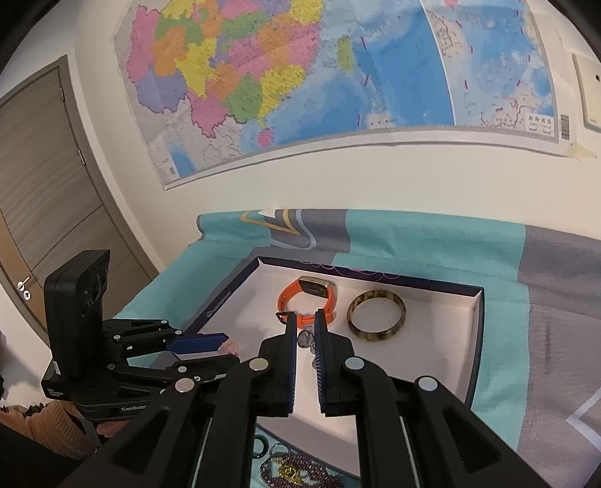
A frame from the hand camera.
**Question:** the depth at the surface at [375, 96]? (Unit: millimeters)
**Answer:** 229 mm

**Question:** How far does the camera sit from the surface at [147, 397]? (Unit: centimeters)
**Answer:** 10.5 cm

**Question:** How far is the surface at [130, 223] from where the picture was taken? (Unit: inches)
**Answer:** 45.6 in

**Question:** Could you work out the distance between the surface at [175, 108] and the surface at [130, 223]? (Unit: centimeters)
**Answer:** 105.6 cm

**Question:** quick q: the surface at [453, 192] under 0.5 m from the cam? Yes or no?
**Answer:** yes

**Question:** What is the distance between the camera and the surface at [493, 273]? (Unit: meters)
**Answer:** 0.218 m

